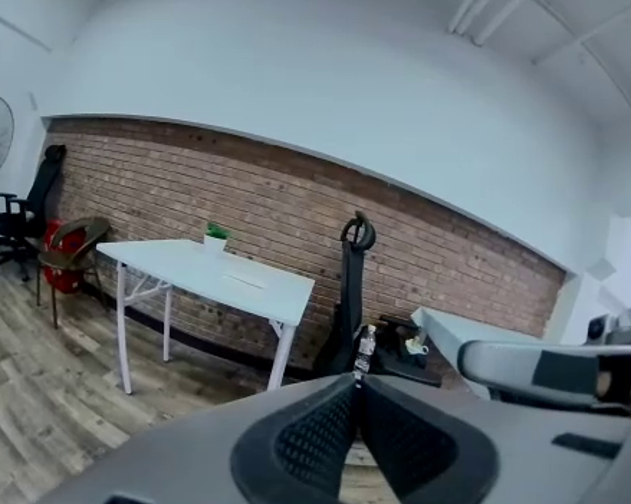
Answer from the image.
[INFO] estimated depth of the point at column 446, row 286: 1.3 m
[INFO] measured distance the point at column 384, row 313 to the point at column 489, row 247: 1.0 m
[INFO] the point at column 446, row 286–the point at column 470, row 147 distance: 1.0 m
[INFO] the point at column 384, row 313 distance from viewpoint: 1.4 m
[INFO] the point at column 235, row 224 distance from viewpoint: 1.4 m
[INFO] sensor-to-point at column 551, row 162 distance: 1.1 m
